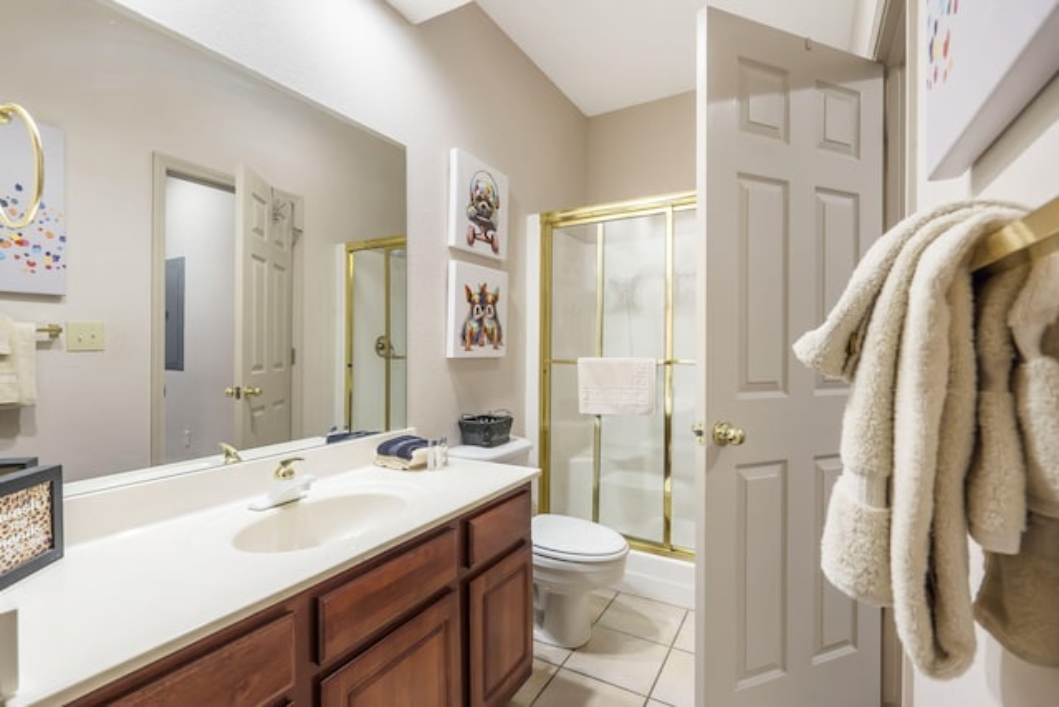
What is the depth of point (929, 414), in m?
0.36
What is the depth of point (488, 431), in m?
2.09
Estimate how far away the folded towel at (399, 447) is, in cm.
161.0
